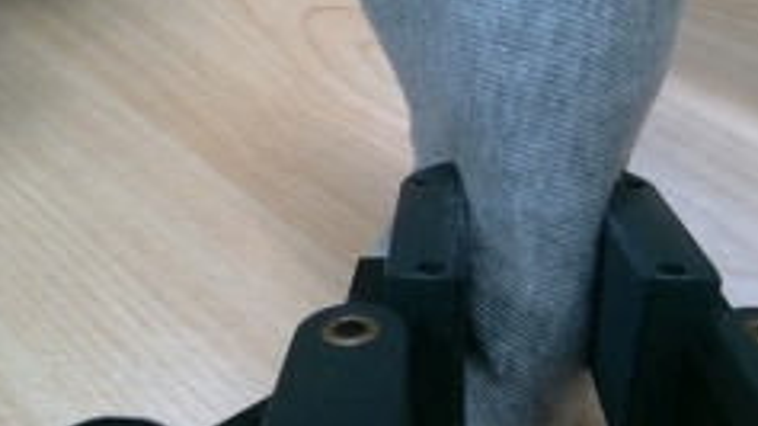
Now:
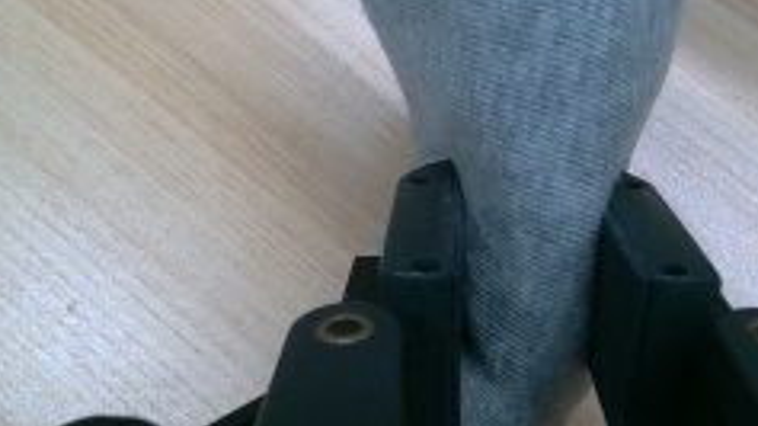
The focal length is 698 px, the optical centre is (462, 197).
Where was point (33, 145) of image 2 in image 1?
[266, 346]
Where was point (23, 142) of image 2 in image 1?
[257, 343]
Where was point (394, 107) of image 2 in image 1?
hidden
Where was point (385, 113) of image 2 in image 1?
hidden
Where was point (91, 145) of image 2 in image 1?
hidden
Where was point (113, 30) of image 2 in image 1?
[342, 224]
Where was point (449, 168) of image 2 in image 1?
on the gripper
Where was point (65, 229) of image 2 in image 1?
out of view
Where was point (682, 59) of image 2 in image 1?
out of view
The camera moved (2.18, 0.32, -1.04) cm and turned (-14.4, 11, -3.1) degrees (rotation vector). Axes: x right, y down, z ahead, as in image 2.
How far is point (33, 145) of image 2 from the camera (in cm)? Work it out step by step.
Match in image 1: (266, 346)
Lens distortion: small
With the camera's turn undone = (266, 346) rotated by (14.4, -11, 3.1) degrees = (113, 157)
Disparity in x = 113 - 33 = 80 px
Pixels from centre = 113 - 462 = -349 px
Depth = (focal length · move right - pixels from centre · move ahead) / disparity = (698 · 2.18 - (-349) · (-1.04)) / 80 = (1521.64 - 362.96) / 80 = 1158.68 / 80 = 14.5 cm
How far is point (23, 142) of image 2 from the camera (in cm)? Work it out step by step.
Match in image 1: (257, 343)
Lens distortion: small
With the camera's turn undone = (257, 343) rotated by (14.4, -11, 3.1) degrees = (102, 154)
Disparity in x = 102 - 23 = 79 px
Pixels from centre = 102 - 462 = -360 px
Depth = (focal length · move right - pixels from centre · move ahead) / disparity = (698 · 2.18 - (-360) · (-1.04)) / 79 = (1521.64 - 374.4) / 79 = 1147.24 / 79 = 14.5 cm
